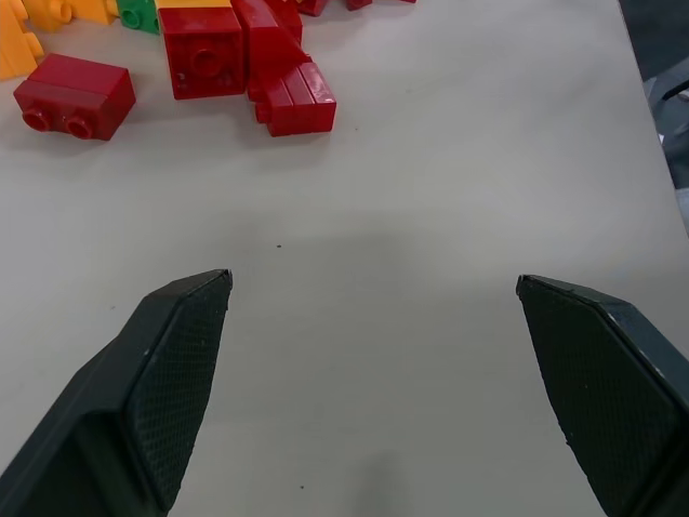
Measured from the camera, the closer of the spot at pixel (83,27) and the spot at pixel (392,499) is the spot at pixel (392,499).
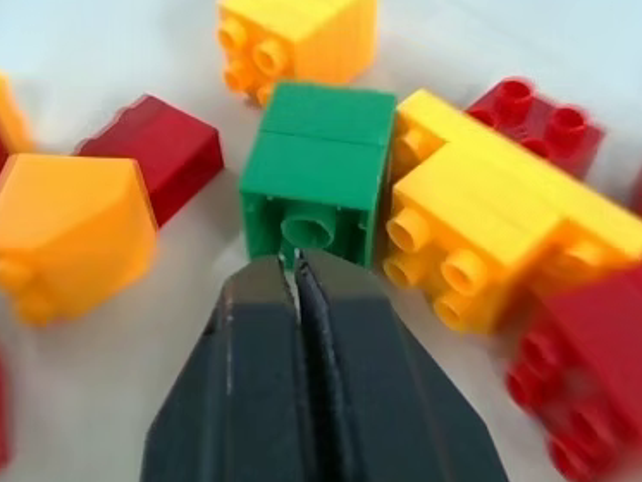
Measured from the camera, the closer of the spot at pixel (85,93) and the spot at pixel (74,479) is the spot at pixel (74,479).
